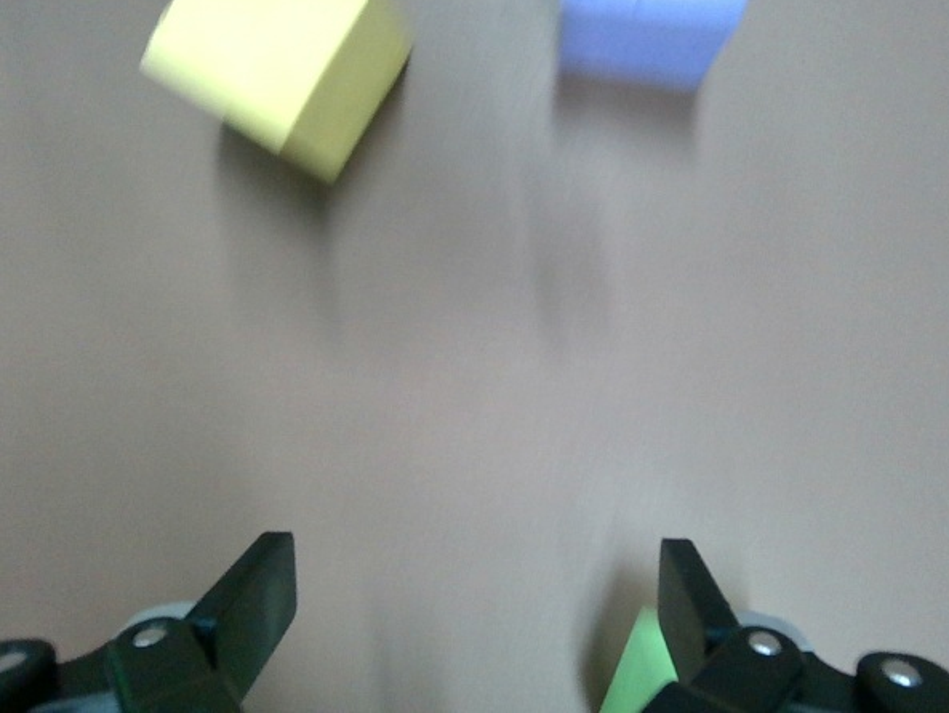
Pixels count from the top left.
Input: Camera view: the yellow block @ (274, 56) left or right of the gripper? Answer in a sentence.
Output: The yellow block @ (274, 56) lies to the gripper's left.
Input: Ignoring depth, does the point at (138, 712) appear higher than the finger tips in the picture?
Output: No.
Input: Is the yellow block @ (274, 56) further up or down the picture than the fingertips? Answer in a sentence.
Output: In the picture, the yellow block @ (274, 56) appears further up.
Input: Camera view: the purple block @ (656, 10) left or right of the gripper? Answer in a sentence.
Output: The purple block @ (656, 10) lies to the gripper's right.
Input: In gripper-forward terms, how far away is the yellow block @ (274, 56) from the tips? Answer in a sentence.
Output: Measured along the approach axis, the fingertips are short of the yellow block @ (274, 56) by 6.4 cm.
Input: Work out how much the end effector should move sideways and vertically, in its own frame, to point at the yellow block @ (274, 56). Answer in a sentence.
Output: The in-plane displacement from the gripper axis to the yellow block @ (274, 56) amounts to 7.4 cm left and 15.4 cm up.
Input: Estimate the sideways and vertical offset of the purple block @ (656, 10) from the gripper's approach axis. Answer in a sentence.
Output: In the gripper frame, pointing the fingers straight at the purple block @ (656, 10) calls for a shift of 5.8 cm right and 16.9 cm up.
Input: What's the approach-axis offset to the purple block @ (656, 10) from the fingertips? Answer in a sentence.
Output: The axial distance from the jaws to the purple block @ (656, 10) is 6.3 cm.
